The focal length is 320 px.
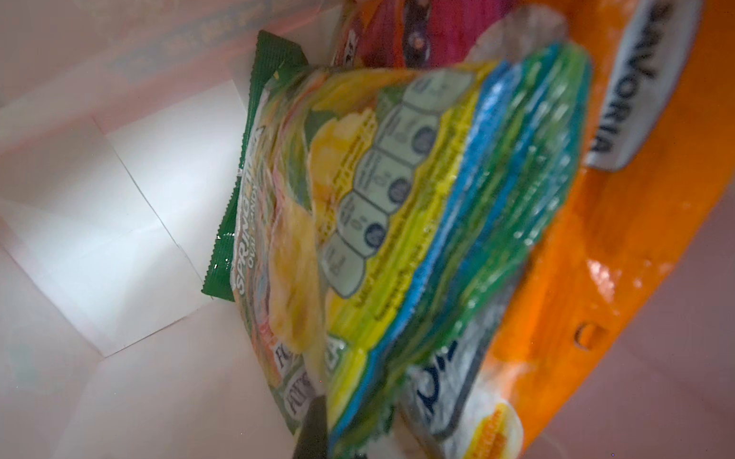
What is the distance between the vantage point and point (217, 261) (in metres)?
0.16

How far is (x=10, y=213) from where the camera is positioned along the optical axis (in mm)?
126

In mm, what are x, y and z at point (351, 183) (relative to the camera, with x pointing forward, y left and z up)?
(67, 4, 9)

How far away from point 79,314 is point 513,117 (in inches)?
8.53

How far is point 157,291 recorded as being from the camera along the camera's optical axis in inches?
6.70

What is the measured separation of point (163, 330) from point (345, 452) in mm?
165

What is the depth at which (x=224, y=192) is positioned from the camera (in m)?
0.17

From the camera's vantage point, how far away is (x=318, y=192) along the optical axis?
0.240ft

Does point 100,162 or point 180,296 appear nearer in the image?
point 100,162

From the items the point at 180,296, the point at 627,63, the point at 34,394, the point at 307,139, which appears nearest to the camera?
the point at 627,63

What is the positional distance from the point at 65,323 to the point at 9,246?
0.05 meters

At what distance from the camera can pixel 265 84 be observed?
0.13 metres

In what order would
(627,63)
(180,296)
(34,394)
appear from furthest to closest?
(180,296), (34,394), (627,63)

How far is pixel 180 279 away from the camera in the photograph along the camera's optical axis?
17.3cm

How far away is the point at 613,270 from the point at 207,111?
162mm

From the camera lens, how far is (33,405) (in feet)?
0.38

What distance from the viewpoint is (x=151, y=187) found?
14.9cm

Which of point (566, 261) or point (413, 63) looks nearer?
point (566, 261)

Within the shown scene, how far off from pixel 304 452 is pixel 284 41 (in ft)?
0.48

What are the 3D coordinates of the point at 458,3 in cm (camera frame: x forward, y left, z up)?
(7.8, -2.0, 5.0)

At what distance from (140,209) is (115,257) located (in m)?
0.03

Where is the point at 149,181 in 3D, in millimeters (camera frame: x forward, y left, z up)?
(148, 112, 23)
